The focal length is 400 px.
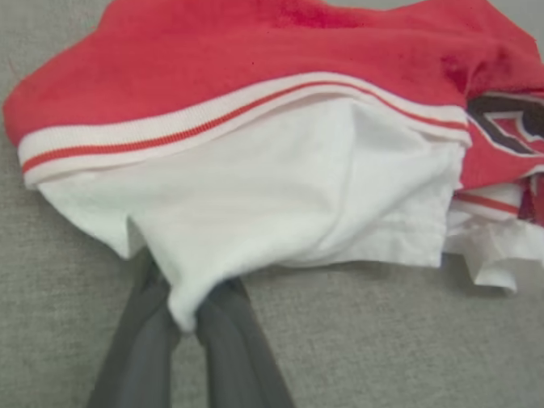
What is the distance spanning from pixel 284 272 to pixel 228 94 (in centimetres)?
6.7

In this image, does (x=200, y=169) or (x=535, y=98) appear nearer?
(x=200, y=169)

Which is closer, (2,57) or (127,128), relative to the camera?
(127,128)

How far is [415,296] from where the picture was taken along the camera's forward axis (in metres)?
0.171

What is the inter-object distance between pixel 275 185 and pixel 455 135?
80mm

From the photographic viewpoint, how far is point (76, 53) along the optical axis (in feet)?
0.425

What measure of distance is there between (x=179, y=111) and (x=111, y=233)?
47mm

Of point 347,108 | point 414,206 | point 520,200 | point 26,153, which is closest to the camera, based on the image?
point 26,153

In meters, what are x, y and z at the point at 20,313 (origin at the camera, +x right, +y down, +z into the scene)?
(-0.071, 0.032, 0.101)

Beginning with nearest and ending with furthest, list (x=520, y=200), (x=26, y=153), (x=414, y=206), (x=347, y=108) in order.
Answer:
(x=26, y=153)
(x=347, y=108)
(x=414, y=206)
(x=520, y=200)

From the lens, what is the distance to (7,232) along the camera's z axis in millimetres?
109

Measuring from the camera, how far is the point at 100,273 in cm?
11.7

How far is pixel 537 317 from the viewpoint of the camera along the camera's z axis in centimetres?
19.8

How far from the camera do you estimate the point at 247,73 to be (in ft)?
0.461

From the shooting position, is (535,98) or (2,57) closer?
(2,57)

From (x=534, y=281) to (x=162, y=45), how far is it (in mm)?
177

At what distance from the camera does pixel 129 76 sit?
0.132m

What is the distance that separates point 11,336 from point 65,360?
1.6 cm

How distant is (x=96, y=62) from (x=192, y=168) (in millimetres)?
56

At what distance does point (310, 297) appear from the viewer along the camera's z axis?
5.83 inches

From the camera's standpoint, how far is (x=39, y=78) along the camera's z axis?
12.2cm

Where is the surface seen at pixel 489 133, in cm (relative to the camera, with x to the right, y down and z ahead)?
(8.6, -2.8, 17.3)

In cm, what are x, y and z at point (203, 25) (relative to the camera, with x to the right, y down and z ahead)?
(-2.8, -7.4, 15.8)
